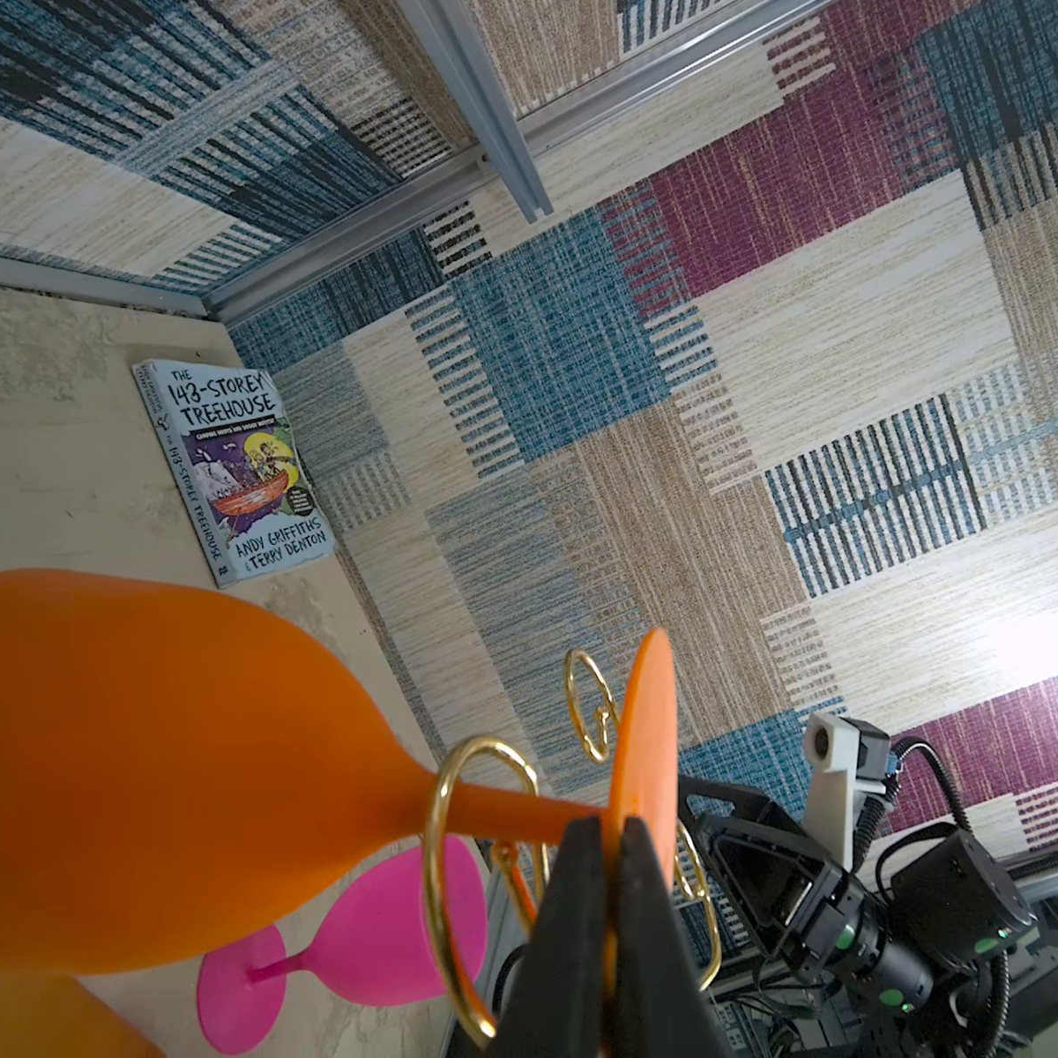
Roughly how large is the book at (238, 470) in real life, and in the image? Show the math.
True size ≈ 19.7 cm
Opposite edges: (197, 364), (278, 570)
Size in the image = sqrt((278 - 197)^2 + (570 - 364)^2) = 221 px
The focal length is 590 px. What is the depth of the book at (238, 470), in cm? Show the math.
Distance from the camera = focal length * true size / size in the image = 590 * 19.7 / 221 = 52.6 cm
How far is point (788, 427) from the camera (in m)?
0.69
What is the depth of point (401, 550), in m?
0.75
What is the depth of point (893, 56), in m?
0.61
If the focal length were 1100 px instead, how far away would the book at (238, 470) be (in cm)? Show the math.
Distance from the camera = focal length * true size / size in the image = 1100 * 19.7 / 221 = 98.1 cm
